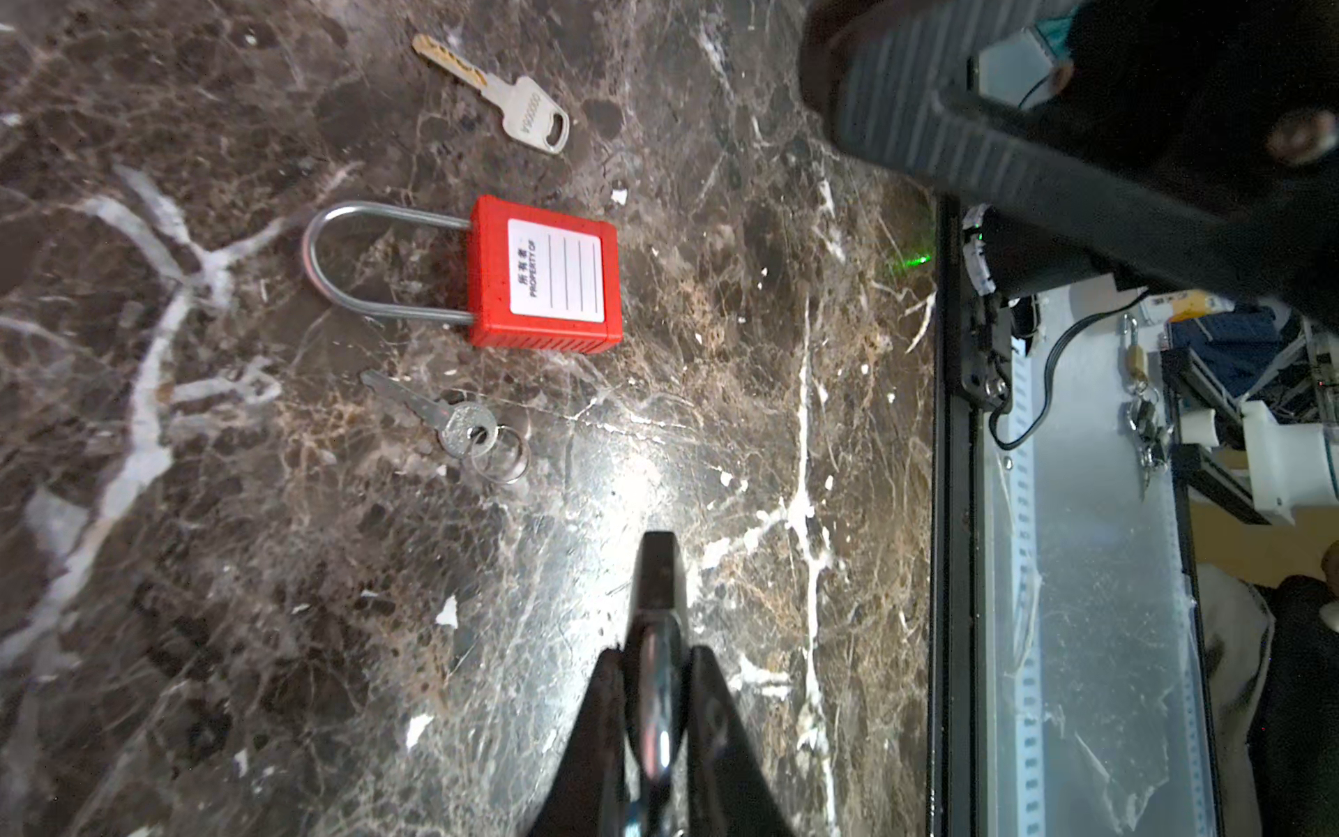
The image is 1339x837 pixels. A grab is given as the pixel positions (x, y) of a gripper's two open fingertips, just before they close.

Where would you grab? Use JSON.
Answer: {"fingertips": [[473, 184], [478, 386]]}

